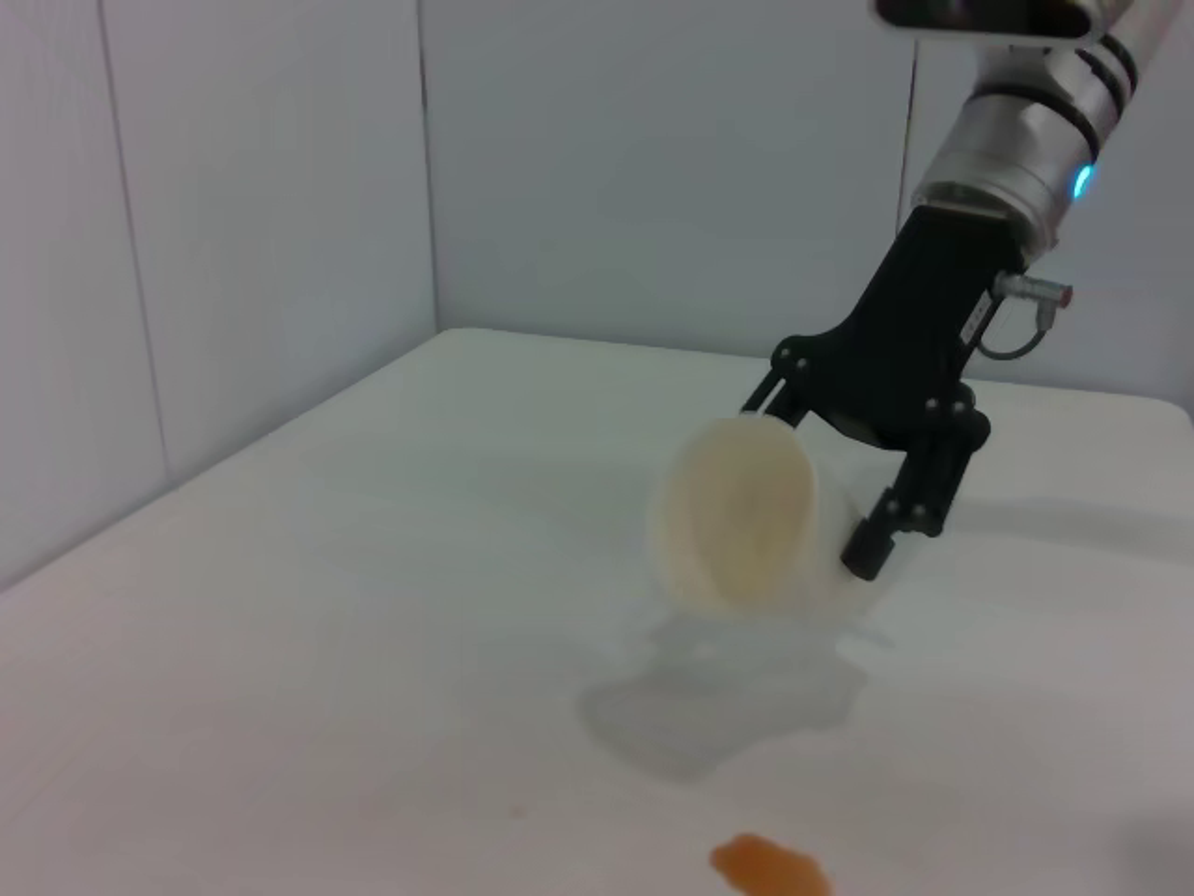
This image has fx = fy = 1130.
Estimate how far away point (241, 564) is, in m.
0.579
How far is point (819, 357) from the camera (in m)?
0.437
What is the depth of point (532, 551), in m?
0.598
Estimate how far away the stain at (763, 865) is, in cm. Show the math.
Real size ≈ 3.6 cm
Opposite edges: (711, 865), (818, 865)
Apparent size = 818 - 711 = 107 px
Distance = focal length · real size / apparent size = 1130 · 3.6 / 107 = 38.0 cm
